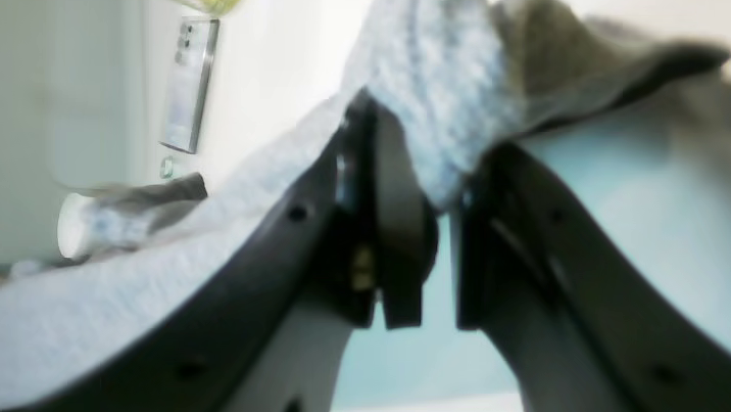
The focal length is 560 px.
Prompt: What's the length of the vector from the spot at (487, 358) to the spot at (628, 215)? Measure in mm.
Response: Around 139 mm.

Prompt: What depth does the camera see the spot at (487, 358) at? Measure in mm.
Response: I'd say 384 mm.

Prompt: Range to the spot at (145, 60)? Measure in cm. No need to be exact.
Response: Approximately 80 cm.

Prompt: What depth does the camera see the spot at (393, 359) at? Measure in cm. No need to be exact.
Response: 45 cm.

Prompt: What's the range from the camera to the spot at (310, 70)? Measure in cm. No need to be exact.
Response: The camera is 55 cm from the spot at (310, 70).

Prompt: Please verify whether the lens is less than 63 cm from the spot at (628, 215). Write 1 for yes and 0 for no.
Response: 1

